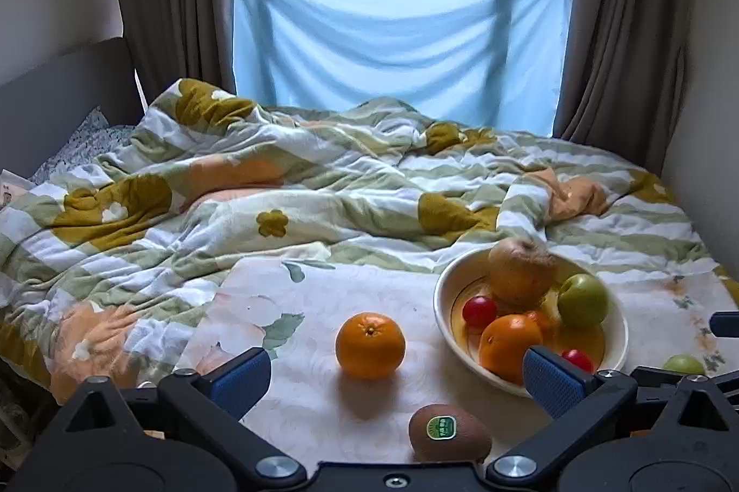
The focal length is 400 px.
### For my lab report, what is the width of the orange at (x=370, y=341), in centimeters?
Approximately 5.7 cm.

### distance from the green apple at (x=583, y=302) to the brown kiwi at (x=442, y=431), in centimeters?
Approximately 19.5 cm.

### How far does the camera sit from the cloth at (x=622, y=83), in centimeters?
Approximately 120.1 cm.

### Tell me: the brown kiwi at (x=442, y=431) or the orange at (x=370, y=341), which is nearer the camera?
The brown kiwi.

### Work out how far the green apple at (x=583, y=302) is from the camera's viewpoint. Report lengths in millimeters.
Approximately 359 mm.

